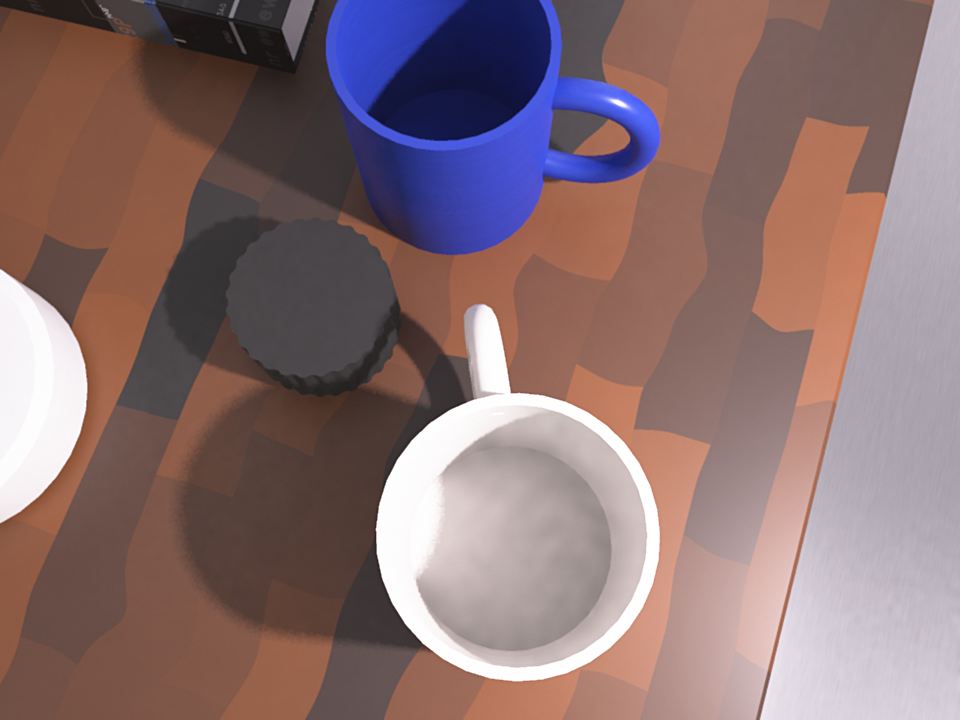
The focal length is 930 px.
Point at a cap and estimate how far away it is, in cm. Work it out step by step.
Position in the image: (315, 307)
Opposite edges: (257, 240), (377, 372)
Span in pixels = √((377 − 257)² + (372 − 240)²) = 178 px
Actual span ≈ 6.2 cm
Depth = focal length × actual span ÷ span in pixels = 930 × 6.2 ÷ 178 = 32.4 cm
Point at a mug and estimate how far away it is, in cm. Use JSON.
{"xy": [460, 96], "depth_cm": 36.6}
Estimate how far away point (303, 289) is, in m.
0.318
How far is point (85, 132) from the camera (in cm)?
36.8
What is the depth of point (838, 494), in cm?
118.9
